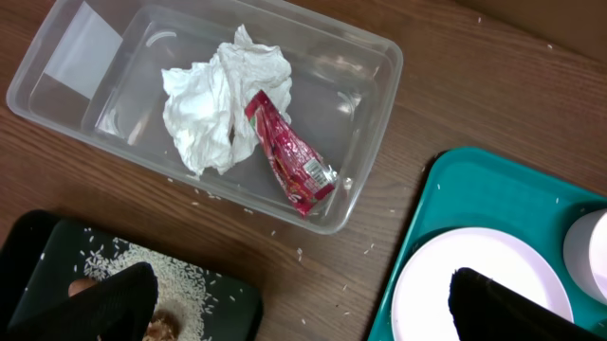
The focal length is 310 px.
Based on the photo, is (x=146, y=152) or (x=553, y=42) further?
(x=553, y=42)

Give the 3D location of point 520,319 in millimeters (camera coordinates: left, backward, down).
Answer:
(-47, -66, 32)

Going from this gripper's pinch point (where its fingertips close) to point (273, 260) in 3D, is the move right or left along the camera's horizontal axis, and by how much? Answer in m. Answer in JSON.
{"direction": "left", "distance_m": 0.035}

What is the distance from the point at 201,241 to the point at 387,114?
0.245 m

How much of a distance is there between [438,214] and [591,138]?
0.717 ft

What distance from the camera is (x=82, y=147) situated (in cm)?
37.0

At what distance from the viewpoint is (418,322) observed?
13.15 inches

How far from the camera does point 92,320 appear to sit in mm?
68

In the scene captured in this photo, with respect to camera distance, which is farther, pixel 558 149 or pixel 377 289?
pixel 558 149

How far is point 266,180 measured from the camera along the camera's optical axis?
35.9cm

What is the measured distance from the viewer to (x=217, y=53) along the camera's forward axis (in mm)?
356

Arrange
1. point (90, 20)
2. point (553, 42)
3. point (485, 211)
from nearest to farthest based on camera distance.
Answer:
1. point (90, 20)
2. point (485, 211)
3. point (553, 42)

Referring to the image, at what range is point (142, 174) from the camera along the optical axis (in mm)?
365

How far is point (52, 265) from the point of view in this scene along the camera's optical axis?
0.344 meters

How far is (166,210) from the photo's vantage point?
35.8 cm

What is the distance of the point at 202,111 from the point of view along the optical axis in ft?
1.144

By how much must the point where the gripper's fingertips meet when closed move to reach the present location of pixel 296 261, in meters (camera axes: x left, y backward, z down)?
(0.009, -0.254, 0.068)

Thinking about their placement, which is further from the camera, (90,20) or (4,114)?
(4,114)

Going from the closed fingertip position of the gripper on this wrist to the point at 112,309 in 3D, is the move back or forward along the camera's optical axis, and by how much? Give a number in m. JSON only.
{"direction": "back", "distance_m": 0.021}

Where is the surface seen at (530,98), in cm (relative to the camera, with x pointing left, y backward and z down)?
(-28.5, -38.5, -9.3)

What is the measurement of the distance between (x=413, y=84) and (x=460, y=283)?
34.2cm

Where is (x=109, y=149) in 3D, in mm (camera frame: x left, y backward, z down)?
(218, -341, -25)

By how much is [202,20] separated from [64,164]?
0.242m

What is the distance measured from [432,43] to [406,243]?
25.9cm

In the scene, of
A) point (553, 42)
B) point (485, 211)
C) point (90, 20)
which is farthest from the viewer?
point (553, 42)

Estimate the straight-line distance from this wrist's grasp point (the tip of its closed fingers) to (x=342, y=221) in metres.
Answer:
0.215

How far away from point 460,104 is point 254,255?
311mm
